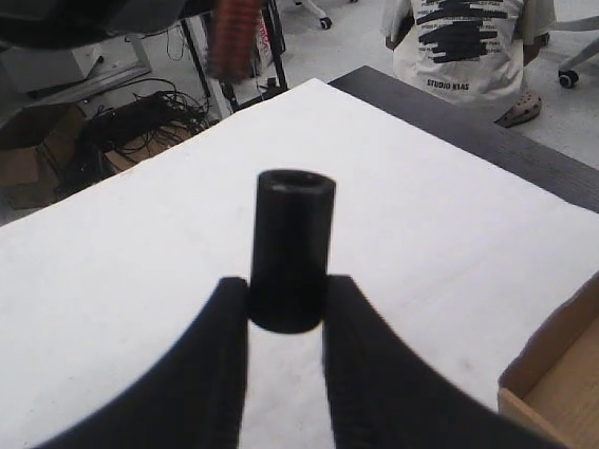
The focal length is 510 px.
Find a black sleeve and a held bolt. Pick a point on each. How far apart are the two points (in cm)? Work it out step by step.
Black sleeve: at (293, 249), depth ≈ 11.3 cm
Held bolt: at (239, 5), depth ≈ 11.1 cm
Offset across the image ≈ 5.4 cm
Depth offset = 11.3 − 11.1 = 0.2 cm
Straight-line distance = √(offset across the image² + depth offset²) = √(5.4² + 0.2²) = 5.4 cm
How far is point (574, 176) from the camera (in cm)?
50.7
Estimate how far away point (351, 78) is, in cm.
77.0
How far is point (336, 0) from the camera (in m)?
3.137
